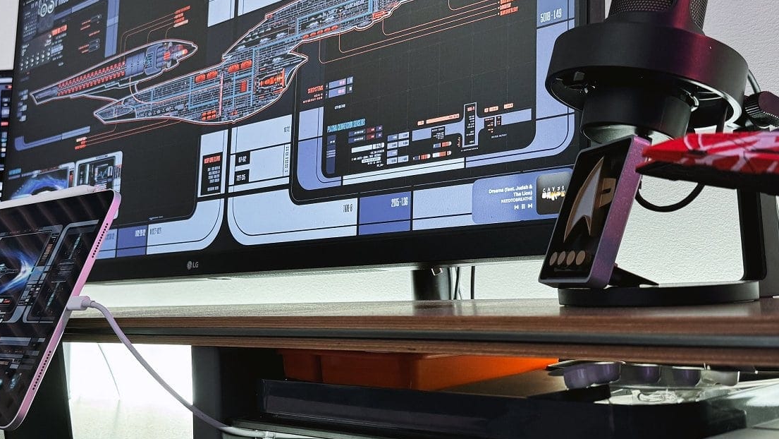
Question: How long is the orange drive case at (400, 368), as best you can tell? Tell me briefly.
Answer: Roughly 16.9 cm at its longest.

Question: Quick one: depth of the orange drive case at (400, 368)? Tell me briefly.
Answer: Estimated at 82.1 cm.

